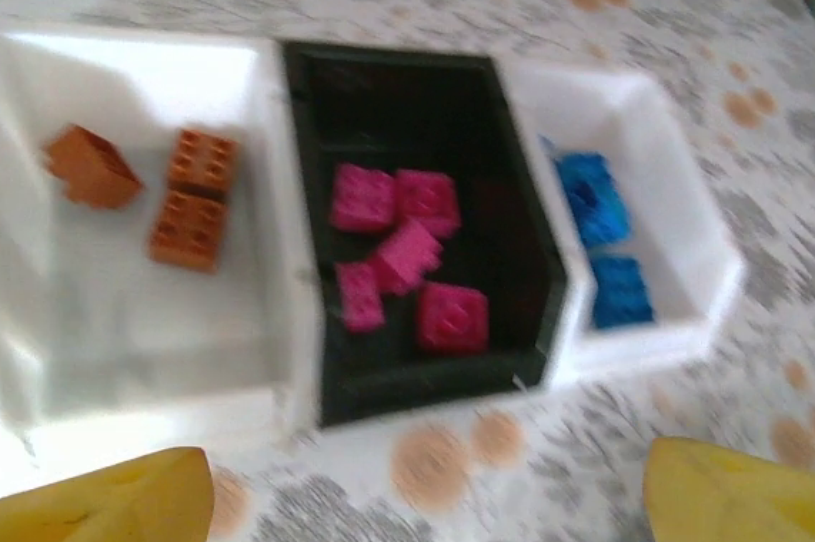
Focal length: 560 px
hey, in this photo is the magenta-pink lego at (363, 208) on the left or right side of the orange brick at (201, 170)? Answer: Right
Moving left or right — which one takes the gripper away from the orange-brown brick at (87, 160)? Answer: Right
